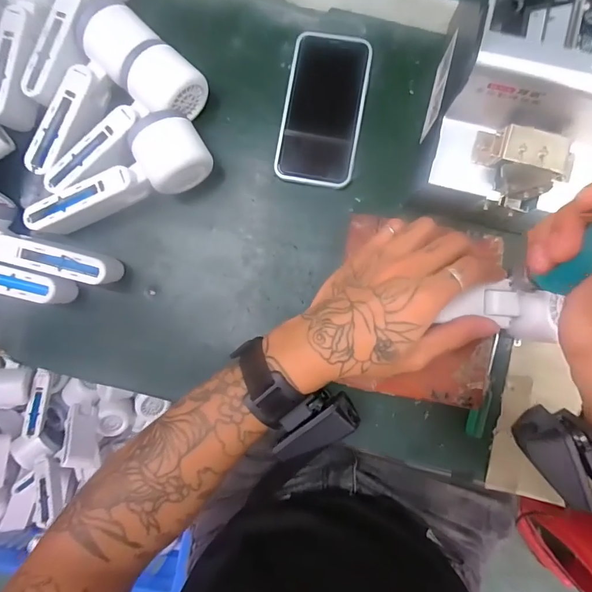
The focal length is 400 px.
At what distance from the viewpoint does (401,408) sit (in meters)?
0.368

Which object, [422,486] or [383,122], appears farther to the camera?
[422,486]

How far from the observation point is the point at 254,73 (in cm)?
38.2

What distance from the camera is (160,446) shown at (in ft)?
1.028

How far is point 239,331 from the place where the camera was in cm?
39.1

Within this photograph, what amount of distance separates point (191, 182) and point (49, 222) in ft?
0.407

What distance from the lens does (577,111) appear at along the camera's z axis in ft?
0.902

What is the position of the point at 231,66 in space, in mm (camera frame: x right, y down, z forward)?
(-63, -225, 384)

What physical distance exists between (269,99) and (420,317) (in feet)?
0.831

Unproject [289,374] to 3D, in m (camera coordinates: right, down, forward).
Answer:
(-0.004, 0.055, 0.295)

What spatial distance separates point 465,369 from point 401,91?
267mm

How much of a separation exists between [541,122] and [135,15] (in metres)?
0.354

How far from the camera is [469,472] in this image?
1.202 ft

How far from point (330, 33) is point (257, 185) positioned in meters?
0.162

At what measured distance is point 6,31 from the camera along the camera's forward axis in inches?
13.95

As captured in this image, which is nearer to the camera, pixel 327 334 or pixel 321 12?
pixel 327 334

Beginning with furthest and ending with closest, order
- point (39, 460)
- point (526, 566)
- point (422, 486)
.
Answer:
point (526, 566)
point (39, 460)
point (422, 486)

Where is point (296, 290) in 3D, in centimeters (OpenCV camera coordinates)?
(0.2, -0.7, 38.6)

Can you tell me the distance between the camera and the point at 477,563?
501mm

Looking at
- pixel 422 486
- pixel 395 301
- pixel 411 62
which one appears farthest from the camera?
pixel 422 486

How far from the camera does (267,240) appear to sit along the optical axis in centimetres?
38.6

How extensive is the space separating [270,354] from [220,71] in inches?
10.95

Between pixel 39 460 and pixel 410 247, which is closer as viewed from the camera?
pixel 410 247
